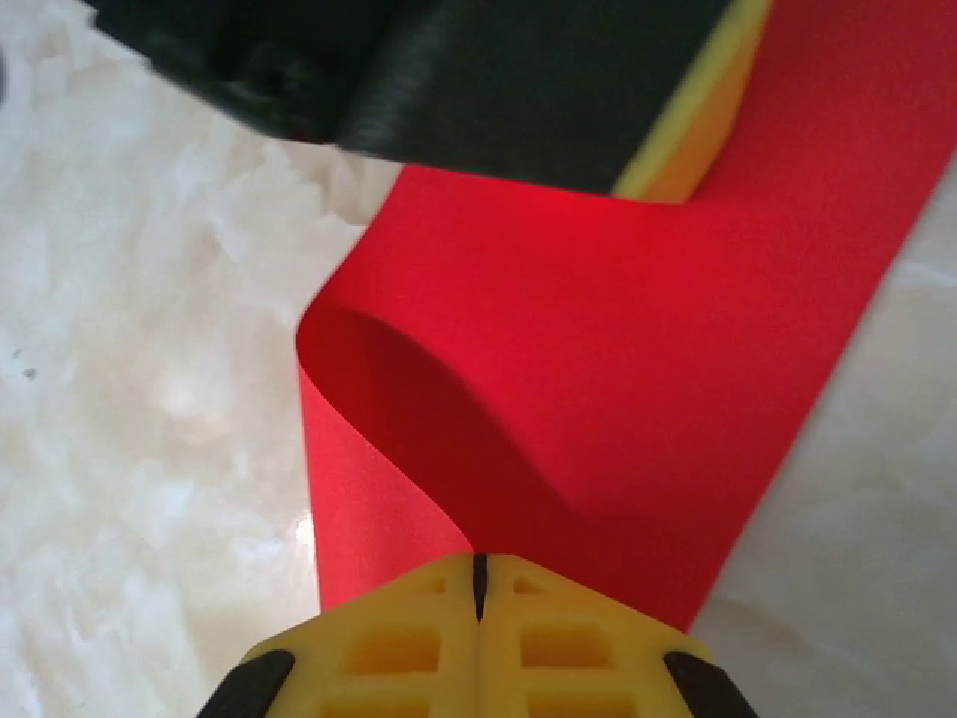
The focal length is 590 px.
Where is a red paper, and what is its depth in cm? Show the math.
Pixel: (570, 382)
Edges: (404, 173), (814, 400)
Span in the image = sqrt((814 - 404)^2 + (400 - 173)^2) = 469 px
Real span ≈ 9.6 cm
Distance from the camera = focal length * real span / span in the image = 590 * 9.6 / 469 = 12.1 cm
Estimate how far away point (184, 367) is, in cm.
15.3
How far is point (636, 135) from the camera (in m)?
0.077
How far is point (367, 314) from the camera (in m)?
0.133
